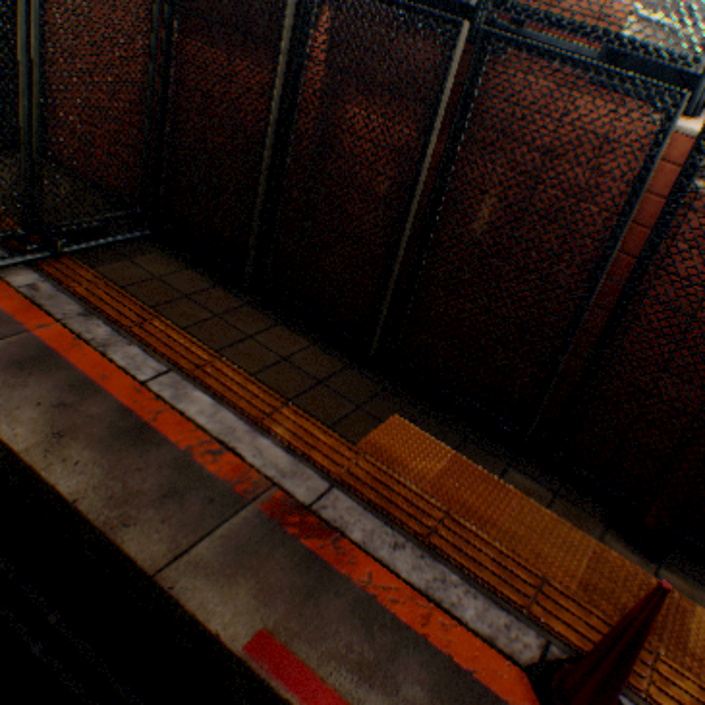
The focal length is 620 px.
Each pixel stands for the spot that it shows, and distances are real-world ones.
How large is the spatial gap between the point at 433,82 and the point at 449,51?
193 mm

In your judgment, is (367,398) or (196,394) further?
(367,398)

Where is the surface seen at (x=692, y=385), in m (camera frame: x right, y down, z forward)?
(1.89, 0.18, 3.31)

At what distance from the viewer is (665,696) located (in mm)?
2959

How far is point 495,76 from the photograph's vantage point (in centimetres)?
362

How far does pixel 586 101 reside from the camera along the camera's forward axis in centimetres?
337

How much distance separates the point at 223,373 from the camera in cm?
426

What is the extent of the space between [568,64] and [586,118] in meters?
0.39

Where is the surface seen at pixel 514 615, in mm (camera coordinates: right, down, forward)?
(833, 1321, 3170)

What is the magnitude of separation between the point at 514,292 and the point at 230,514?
2.08 m

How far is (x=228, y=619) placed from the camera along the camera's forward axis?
287 cm

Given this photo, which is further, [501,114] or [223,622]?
[501,114]

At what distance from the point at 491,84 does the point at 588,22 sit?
642 millimetres

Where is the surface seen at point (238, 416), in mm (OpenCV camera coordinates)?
(-697, 388, 3958)

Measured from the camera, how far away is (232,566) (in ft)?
10.1

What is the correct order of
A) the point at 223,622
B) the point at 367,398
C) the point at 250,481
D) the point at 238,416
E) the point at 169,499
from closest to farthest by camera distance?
the point at 223,622 → the point at 169,499 → the point at 250,481 → the point at 238,416 → the point at 367,398

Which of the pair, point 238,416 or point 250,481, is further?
point 238,416

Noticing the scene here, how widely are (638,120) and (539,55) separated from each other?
25.4 inches

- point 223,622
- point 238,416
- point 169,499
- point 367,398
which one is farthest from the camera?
point 367,398

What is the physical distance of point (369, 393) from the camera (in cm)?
446

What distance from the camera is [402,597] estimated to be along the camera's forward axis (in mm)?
3138

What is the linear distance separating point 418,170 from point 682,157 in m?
1.53

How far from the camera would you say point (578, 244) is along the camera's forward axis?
3.41 m
